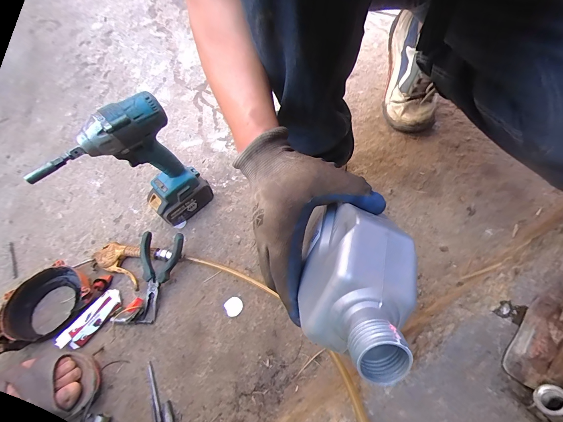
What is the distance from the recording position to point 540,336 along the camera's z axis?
0.954 ft

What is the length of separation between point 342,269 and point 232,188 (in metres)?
0.46

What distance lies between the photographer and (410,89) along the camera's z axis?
22.54 inches

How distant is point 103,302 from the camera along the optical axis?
0.50 metres

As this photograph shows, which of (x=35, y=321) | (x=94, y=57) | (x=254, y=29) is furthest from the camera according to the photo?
(x=94, y=57)

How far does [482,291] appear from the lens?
36.0 cm

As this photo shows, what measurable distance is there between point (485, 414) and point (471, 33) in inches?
17.35

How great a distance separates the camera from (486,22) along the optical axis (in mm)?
337

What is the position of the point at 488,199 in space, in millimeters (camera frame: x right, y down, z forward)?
(377, -22, 503)

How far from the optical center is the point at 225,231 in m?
0.55

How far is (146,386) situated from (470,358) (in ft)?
1.48

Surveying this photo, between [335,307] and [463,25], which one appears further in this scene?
[463,25]

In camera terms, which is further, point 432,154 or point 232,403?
point 432,154

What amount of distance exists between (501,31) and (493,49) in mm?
31

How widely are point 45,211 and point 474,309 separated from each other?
870mm

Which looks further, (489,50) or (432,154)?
(432,154)

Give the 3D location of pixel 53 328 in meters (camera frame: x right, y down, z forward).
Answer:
(-0.419, 0.215, 0.506)

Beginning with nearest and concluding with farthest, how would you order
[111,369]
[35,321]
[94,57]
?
[111,369] → [35,321] → [94,57]

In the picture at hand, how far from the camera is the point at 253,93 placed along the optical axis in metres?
0.28

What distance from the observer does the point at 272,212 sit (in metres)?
0.23

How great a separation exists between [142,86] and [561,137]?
3.219 ft

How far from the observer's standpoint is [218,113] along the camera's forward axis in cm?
74.8

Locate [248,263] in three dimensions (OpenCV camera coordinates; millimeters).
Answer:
(-61, 97, 511)
